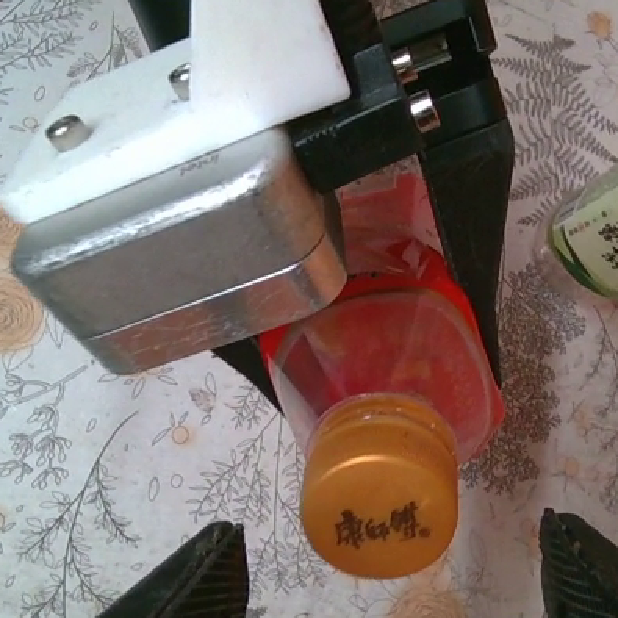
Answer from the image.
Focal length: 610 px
How much more must the gripper move forward for its fingers to be level with the orange cap at (379, 509) (cm)?
1.2 centimetres
What's the horizontal offset of the orange cap at (379, 509) from the tool tip in this view (cm)?
Left: 0.2 centimetres
